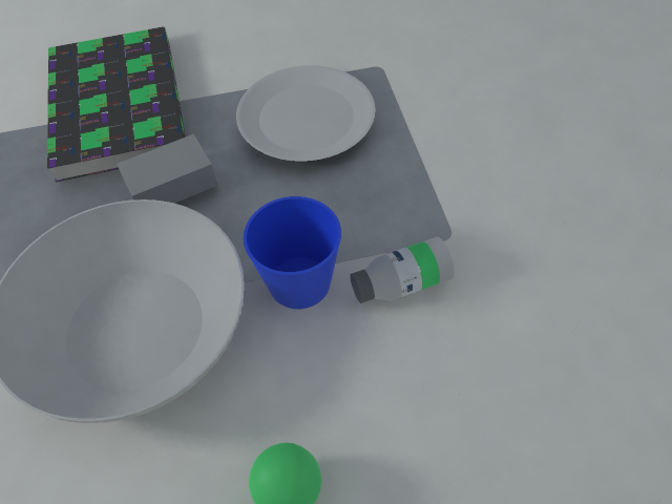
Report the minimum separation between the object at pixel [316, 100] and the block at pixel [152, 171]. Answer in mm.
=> 52
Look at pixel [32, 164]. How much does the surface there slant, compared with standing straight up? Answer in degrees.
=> 90
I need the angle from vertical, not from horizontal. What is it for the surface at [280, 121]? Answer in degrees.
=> 90
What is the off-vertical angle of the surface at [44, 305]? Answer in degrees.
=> 49
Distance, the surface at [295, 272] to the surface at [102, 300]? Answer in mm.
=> 213
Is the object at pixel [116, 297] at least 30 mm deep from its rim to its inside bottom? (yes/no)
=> yes
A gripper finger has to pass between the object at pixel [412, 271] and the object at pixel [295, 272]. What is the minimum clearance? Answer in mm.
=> 16
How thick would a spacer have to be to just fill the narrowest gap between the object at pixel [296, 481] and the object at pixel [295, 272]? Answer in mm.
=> 135
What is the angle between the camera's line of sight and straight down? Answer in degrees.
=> 35
